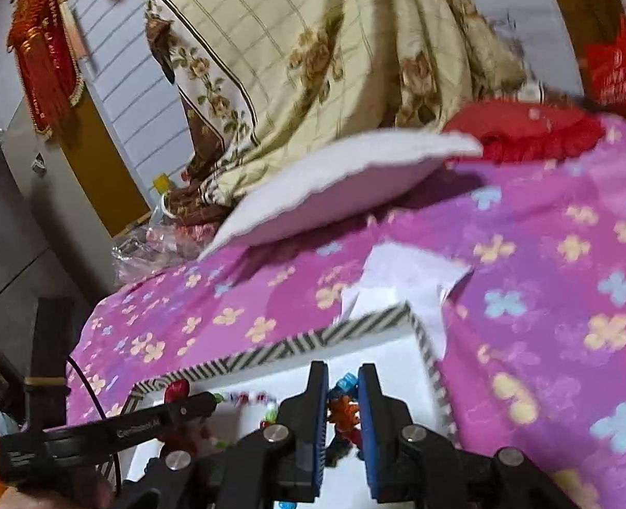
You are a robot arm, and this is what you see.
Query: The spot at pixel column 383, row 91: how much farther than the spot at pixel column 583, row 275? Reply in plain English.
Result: Just about 526 millimetres.
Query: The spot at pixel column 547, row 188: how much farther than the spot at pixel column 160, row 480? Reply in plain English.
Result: Just about 256 millimetres.
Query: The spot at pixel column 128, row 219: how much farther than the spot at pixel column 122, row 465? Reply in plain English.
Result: Just about 1045 millimetres.
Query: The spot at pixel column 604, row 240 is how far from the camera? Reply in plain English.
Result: Roughly 224 millimetres from the viewpoint.
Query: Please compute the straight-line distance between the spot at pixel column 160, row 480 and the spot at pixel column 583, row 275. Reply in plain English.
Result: approx 323 millimetres
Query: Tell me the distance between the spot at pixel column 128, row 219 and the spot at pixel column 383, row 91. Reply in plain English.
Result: They're about 1191 millimetres apart.
